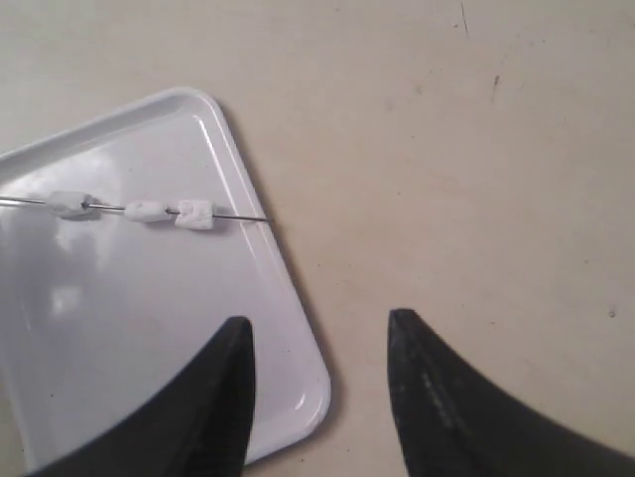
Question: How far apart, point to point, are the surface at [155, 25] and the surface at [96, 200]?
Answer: ~0.151 meters

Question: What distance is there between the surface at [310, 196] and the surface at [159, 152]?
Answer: ~0.119 meters

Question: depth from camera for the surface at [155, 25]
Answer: ~0.399 meters

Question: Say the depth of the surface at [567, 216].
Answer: ~0.351 meters

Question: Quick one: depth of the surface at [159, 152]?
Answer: ~0.369 meters

